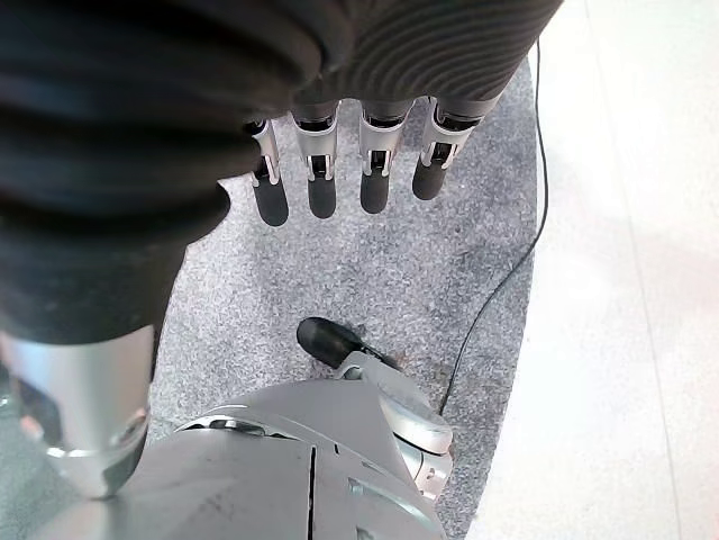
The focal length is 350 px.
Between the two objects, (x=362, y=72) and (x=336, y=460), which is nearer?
(x=362, y=72)

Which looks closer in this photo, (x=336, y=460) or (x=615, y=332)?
(x=336, y=460)

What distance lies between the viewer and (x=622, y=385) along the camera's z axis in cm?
65.0

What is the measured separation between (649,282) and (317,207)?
0.80m

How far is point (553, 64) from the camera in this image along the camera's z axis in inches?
31.28

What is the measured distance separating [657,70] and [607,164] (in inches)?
11.85

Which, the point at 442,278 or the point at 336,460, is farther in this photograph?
the point at 442,278

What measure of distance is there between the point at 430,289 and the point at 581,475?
40.9 centimetres

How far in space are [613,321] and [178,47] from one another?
2.720 ft

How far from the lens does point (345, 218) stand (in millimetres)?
692

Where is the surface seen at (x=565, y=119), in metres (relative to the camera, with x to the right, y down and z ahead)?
(0.477, -0.365, 0.766)

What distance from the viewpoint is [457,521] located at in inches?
23.76

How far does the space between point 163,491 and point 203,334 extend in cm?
57.6

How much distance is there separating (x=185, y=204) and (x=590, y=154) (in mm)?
920

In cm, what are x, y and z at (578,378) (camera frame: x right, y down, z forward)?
(42.6, 16.2, 65.0)

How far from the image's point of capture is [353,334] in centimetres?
64.6

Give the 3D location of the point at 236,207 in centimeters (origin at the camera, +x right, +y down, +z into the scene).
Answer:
(-20.8, -15.8, 68.6)

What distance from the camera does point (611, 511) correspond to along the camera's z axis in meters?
0.61

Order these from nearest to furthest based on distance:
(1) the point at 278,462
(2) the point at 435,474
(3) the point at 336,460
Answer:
(1) the point at 278,462 → (3) the point at 336,460 → (2) the point at 435,474

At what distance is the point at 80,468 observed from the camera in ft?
0.25

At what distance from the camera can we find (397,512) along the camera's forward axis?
136mm

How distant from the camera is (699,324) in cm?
67.9

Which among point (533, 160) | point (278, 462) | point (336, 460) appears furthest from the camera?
point (533, 160)
